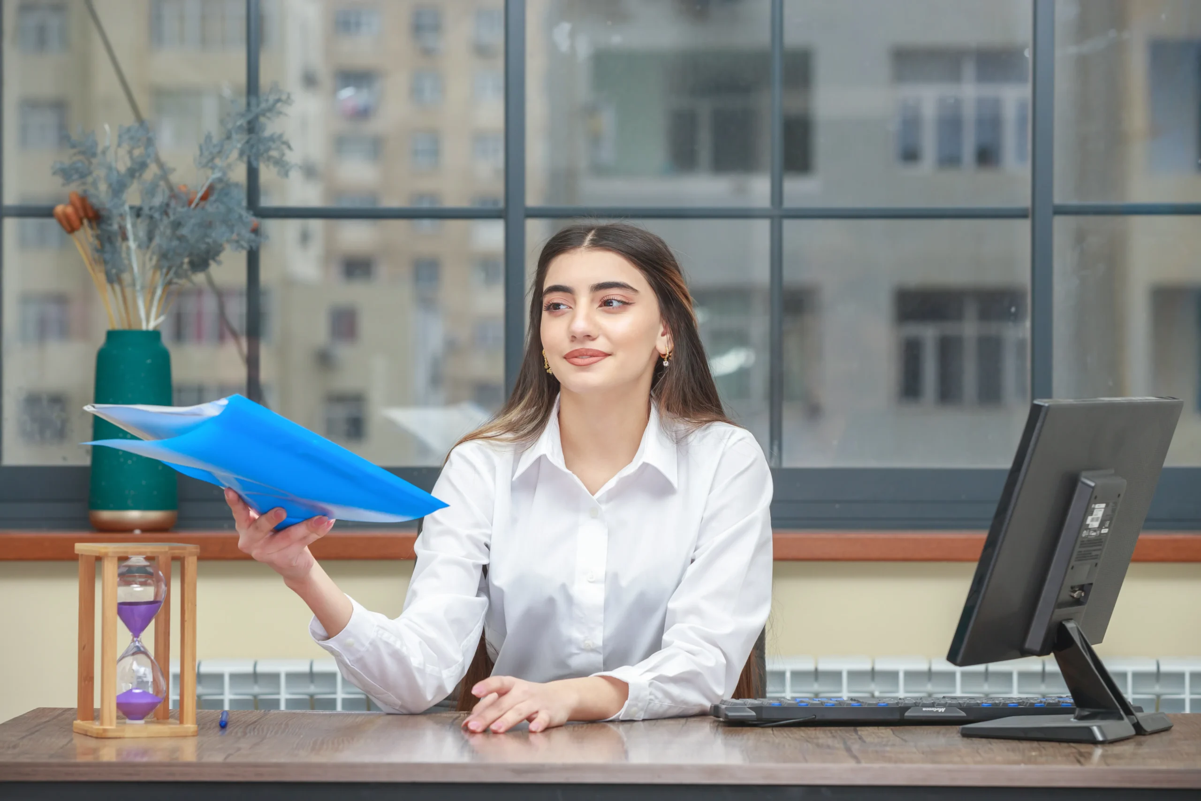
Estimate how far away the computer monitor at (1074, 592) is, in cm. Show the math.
Opposite edges: (1069, 401), (1058, 741)
Real size: about 35.8 cm
Apparent size = sqrt((1069 - 1058)^2 + (741 - 401)^2) = 340 px
Focal length: about 2750 px
Distance from the camera = focal length * real size / apparent size = 2750 * 35.8 / 340 = 289.6 cm
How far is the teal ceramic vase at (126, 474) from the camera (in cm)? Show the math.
Opposite edges: (133, 330), (133, 530)
Real size: about 28.6 cm
Apparent size = 530 - 330 = 200 px
Distance from the camera = focal length * real size / apparent size = 2750 * 28.6 / 200 = 393.2 cm
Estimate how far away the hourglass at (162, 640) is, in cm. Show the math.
Opposite edges: (136, 542), (135, 736)
Real size: about 20.5 cm
Apparent size = sqrt((136 - 135)^2 + (736 - 542)^2) = 194 px
Distance from the camera = focal length * real size / apparent size = 2750 * 20.5 / 194 = 290.6 cm
